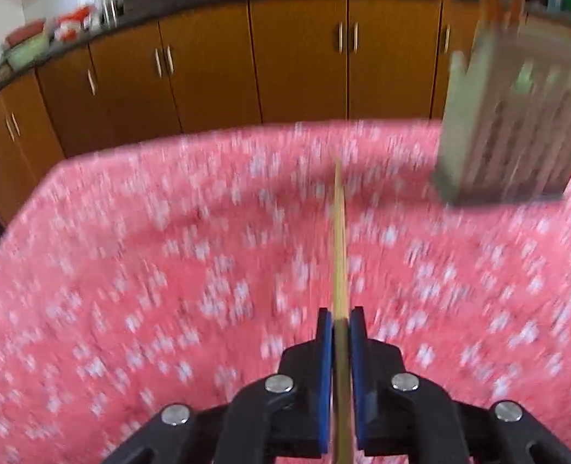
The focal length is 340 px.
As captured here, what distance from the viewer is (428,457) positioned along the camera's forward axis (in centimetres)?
4.8

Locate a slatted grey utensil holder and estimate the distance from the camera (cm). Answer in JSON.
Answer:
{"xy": [522, 121], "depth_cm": 18.2}

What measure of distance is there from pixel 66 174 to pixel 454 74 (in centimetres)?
43.7

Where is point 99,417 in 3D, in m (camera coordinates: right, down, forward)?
(-0.113, 0.104, 0.150)

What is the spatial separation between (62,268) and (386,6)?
1.352m

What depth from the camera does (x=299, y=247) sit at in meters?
0.229

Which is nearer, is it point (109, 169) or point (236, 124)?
point (109, 169)

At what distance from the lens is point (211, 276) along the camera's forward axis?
8.62 inches

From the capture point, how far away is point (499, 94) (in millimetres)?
169

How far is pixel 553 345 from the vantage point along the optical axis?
142 millimetres

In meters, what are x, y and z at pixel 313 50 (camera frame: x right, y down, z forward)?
(0.090, -0.738, 1.221)

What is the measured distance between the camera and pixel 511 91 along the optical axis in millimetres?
166

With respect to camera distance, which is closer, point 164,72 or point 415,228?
point 415,228

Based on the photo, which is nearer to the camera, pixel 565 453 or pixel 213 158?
pixel 565 453

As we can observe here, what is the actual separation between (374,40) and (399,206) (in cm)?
121.8

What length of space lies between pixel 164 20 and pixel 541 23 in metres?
1.650

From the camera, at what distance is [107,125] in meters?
1.471

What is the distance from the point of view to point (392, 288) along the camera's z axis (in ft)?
0.640

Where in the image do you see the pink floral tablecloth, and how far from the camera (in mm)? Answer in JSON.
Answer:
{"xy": [125, 290], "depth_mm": 218}

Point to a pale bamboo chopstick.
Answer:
(340, 241)
